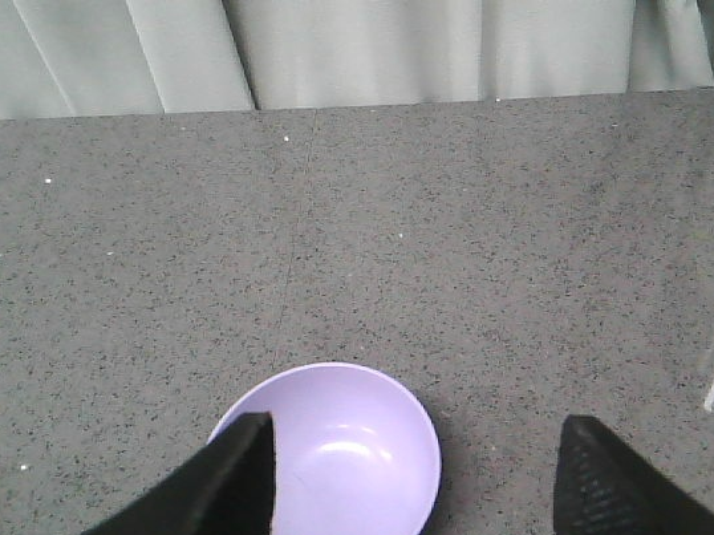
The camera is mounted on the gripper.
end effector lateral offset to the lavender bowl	Left: 4 centimeters.
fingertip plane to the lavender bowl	25 centimeters.
